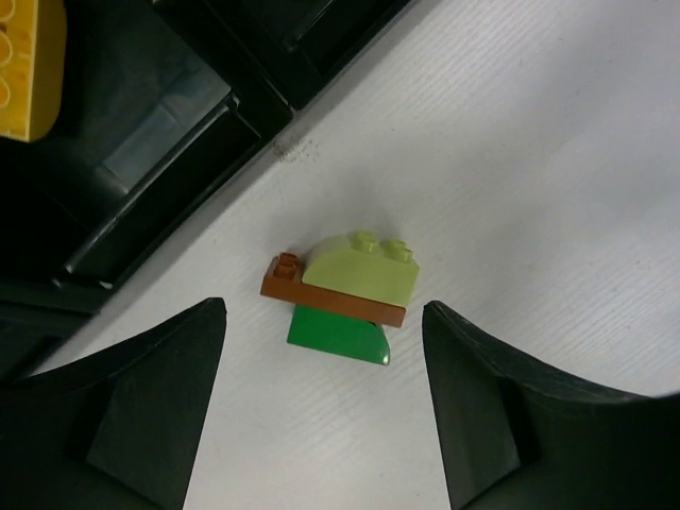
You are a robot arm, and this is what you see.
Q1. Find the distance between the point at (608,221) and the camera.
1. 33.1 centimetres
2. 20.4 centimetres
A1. 2

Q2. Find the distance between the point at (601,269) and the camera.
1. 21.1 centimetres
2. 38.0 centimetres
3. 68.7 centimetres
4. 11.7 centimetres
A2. 1

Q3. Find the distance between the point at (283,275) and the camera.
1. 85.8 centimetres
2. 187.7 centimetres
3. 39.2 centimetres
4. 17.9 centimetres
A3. 4

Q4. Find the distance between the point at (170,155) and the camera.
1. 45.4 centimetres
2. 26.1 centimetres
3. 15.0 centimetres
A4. 3

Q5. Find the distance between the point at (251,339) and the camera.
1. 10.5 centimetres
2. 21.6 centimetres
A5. 2

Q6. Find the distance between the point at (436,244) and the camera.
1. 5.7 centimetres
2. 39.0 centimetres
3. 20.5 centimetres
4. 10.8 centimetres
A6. 3

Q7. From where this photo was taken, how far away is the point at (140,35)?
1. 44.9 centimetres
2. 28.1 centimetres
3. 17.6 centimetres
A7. 3

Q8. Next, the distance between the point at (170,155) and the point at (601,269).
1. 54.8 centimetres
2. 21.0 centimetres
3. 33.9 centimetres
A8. 2

